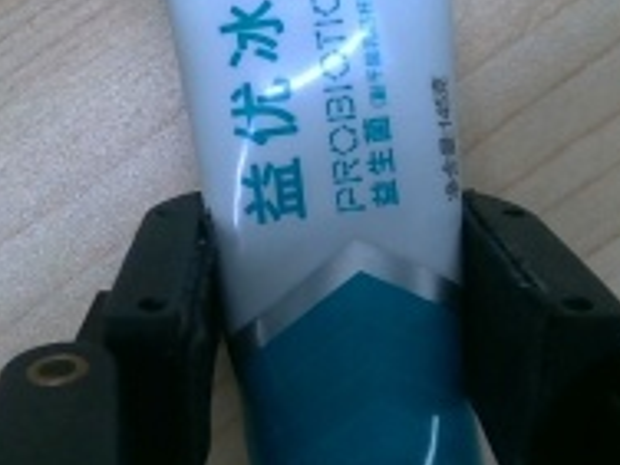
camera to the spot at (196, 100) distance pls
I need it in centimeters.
8.3
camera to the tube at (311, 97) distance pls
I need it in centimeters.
8.1
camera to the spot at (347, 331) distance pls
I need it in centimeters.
8.2
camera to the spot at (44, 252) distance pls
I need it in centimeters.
11.0
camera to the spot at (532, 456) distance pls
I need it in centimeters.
7.6
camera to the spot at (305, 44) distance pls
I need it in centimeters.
8.0
